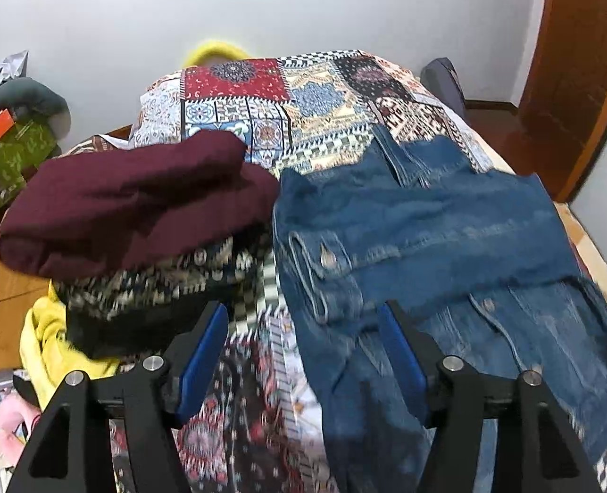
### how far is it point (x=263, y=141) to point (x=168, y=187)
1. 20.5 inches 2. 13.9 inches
2

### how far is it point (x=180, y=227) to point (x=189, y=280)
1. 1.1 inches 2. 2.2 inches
2

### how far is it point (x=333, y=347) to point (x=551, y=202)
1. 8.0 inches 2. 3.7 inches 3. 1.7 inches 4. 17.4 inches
4

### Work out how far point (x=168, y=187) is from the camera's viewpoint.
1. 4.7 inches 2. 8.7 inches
2

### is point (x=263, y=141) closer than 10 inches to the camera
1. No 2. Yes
1

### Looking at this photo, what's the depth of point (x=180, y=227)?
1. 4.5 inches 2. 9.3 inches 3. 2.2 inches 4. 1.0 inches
2

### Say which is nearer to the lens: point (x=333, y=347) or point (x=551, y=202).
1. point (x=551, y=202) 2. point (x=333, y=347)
2

